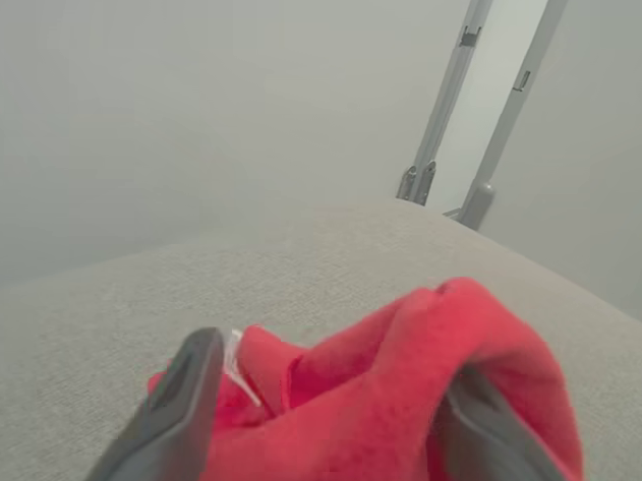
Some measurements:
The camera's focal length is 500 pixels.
the spot at pixel (582, 17) vs the spot at pixel (130, 476) farther = The spot at pixel (582, 17)
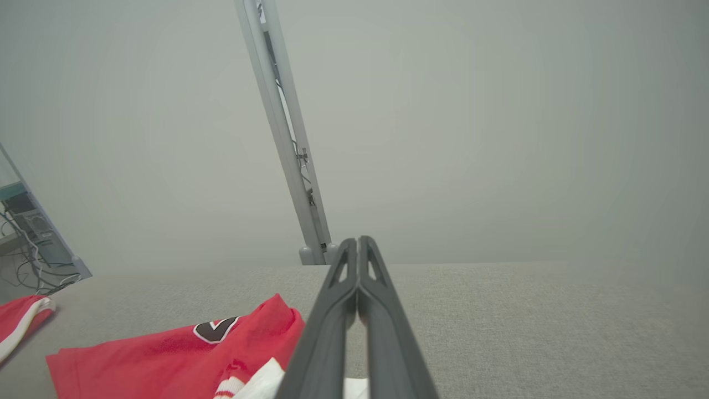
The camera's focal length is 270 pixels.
the spot at pixel (442, 333) vs the spot at pixel (616, 212) farther = The spot at pixel (616, 212)
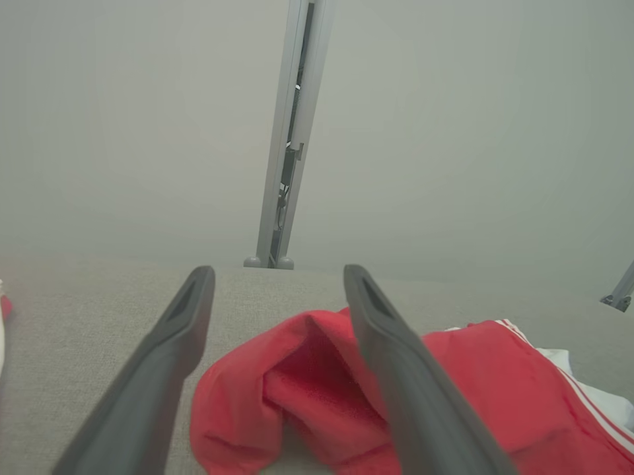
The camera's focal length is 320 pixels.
the spot at pixel (283, 107) vs the spot at pixel (592, 392) farther = The spot at pixel (283, 107)
